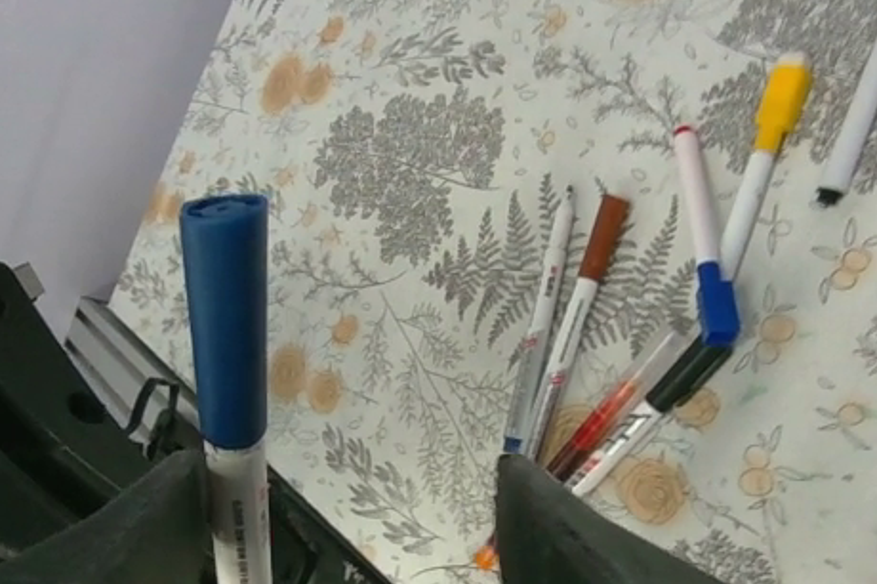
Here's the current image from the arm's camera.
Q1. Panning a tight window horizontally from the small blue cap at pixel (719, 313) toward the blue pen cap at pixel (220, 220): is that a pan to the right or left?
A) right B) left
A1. B) left

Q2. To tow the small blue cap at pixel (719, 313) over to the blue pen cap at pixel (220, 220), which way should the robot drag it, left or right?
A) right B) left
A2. B) left

